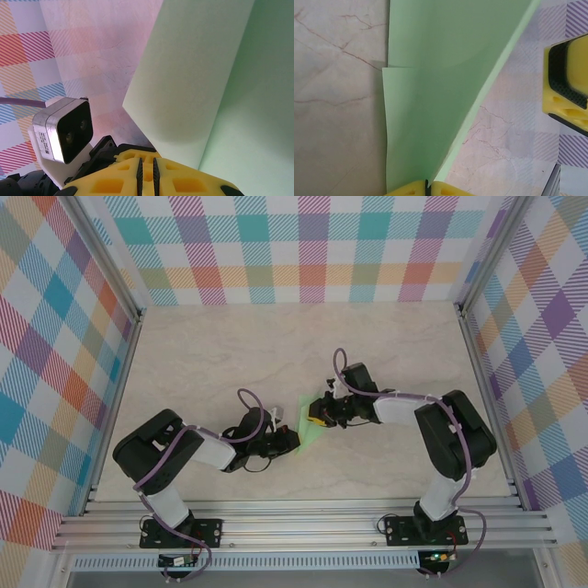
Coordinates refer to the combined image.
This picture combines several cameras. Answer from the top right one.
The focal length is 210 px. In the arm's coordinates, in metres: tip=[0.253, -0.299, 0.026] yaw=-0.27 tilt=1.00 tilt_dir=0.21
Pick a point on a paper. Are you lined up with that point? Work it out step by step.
Paper: at (440, 63)
Where the gripper would land, going straight down: (412, 188)
Offset right in the image ≈ 0.000 m
Offset up in the image ≈ 0.055 m
Image right, in the arm's axes = (cos(yaw), sin(yaw)) = (cos(-0.27), sin(-0.27)) = (0.964, -0.267)
Image up, in the arm's axes = (-sin(yaw), cos(yaw)) = (0.267, 0.964)
Move = offset right * image right + offset up * image up = 0.000 * (0.964, -0.267) + 0.055 * (0.267, 0.964) = (0.015, 0.053) m
Goal = tip + move = (0.253, -0.299) + (0.015, 0.053) = (0.268, -0.246) m
Length of the move = sqrt(0.015^2 + 0.053^2) = 0.055 m
Lined up (within 0.02 m)? 0.055 >= 0.02, so no
